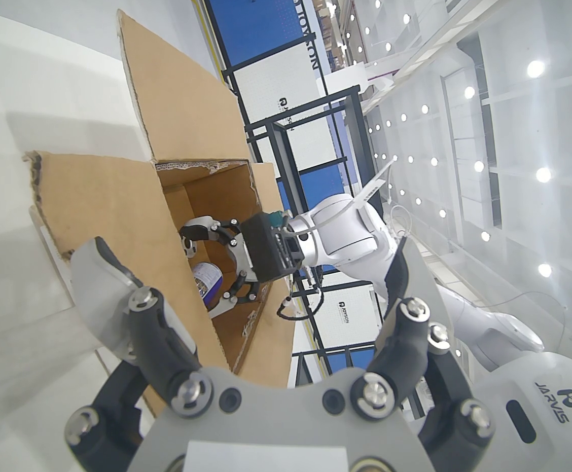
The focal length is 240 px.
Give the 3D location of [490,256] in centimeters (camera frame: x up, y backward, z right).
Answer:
(-44.0, -511.0, 440.7)

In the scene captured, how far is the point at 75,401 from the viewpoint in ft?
0.759

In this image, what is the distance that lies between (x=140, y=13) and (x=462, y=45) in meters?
5.156

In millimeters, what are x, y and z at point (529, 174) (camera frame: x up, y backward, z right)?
(990, -3708, 3946)

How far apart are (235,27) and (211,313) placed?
350.2 cm

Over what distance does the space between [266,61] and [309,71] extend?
514 millimetres

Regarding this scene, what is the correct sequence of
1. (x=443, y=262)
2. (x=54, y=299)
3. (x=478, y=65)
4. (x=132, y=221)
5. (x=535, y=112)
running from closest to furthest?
(x=132, y=221), (x=54, y=299), (x=535, y=112), (x=478, y=65), (x=443, y=262)

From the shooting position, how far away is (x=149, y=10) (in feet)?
5.325

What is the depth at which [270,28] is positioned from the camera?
2635 millimetres

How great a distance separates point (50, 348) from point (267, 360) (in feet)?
0.806

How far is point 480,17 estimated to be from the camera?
130.28 inches

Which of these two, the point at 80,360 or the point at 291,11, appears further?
the point at 291,11

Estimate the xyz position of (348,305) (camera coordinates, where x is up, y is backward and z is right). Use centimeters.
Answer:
(-103.9, -366.0, 92.9)

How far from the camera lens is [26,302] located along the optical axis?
0.216 m

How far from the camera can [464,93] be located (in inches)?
168.70

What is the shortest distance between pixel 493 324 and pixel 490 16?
510.3 centimetres

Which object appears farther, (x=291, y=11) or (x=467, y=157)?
(x=467, y=157)

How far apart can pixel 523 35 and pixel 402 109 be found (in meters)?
3.043

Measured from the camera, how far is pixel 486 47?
356.5 cm

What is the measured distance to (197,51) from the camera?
227.8cm

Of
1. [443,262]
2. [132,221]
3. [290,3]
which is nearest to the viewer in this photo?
[132,221]

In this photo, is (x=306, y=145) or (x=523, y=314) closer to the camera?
(x=306, y=145)

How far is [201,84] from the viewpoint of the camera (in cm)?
29.8
